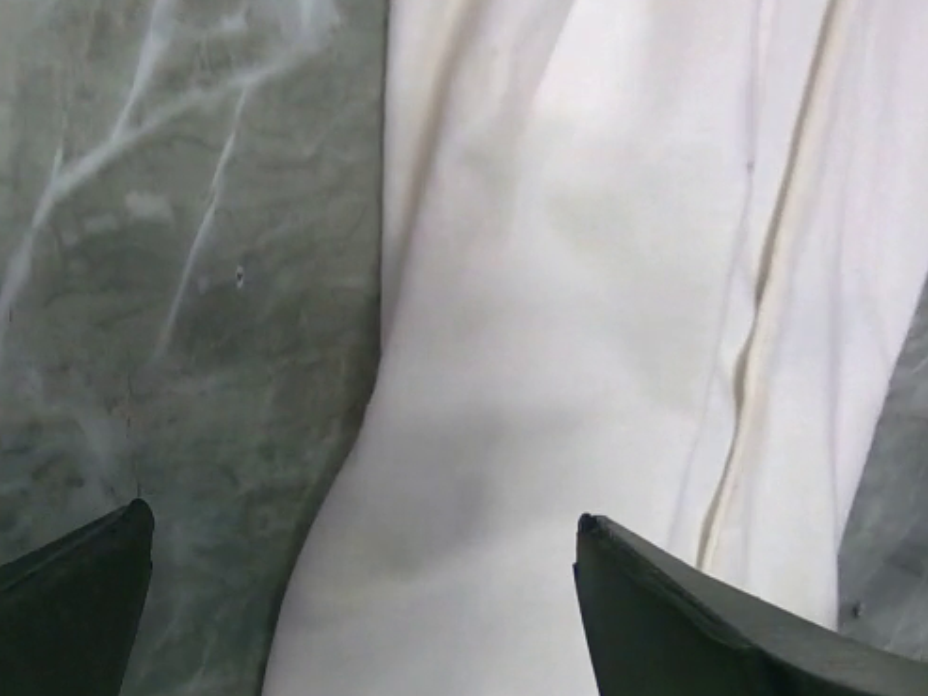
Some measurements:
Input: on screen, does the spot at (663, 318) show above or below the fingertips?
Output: above
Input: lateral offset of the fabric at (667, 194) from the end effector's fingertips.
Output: right: 8.1 centimetres
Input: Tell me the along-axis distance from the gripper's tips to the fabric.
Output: about 10.1 centimetres
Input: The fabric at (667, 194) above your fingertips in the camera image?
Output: yes
